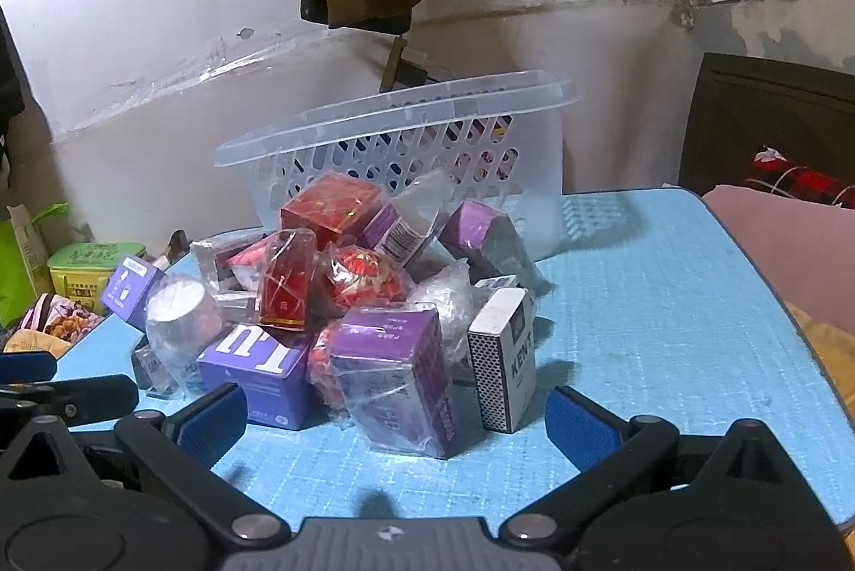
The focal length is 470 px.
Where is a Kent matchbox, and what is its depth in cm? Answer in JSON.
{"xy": [501, 358], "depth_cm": 17.9}
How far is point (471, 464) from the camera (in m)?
0.187
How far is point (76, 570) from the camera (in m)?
0.038
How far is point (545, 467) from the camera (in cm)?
17.6
